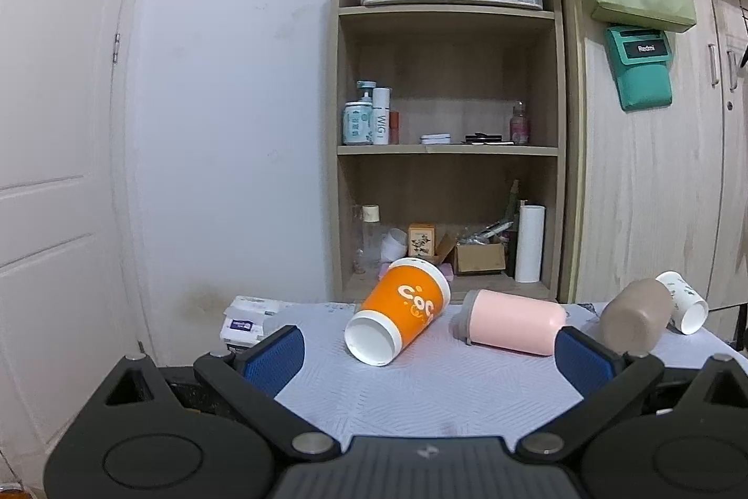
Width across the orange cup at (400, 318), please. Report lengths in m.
About 0.070 meters, judging by the image.
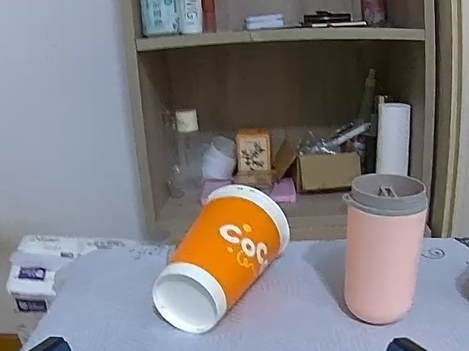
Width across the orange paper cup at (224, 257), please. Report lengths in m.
About 0.073 meters, judging by the image.
